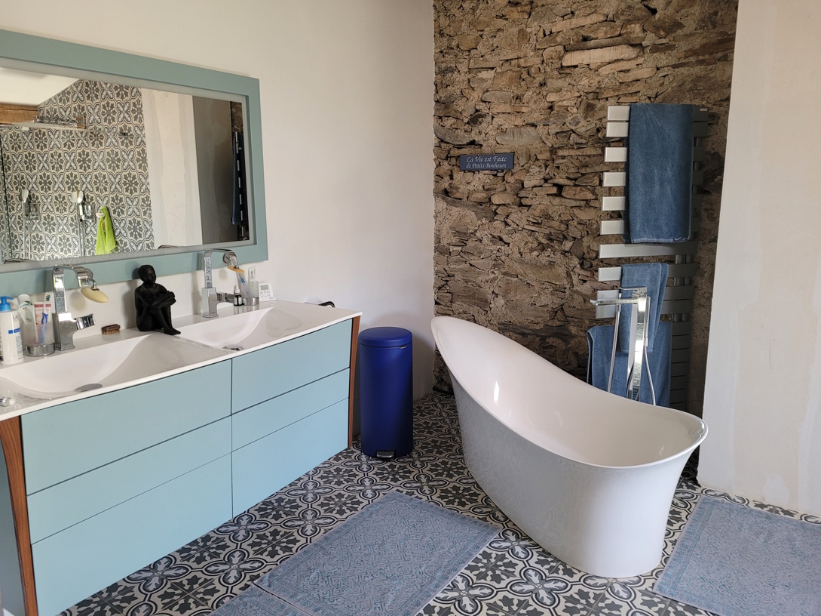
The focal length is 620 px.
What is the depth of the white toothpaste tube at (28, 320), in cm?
199.3
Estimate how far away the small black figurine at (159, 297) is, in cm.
231.2
